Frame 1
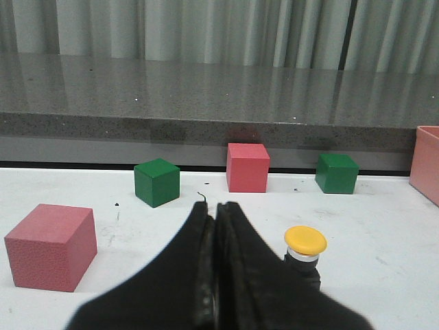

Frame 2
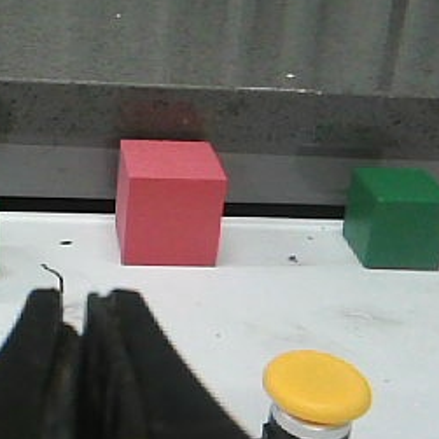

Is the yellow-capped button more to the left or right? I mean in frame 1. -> Right.
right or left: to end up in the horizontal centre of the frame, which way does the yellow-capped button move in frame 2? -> Left.
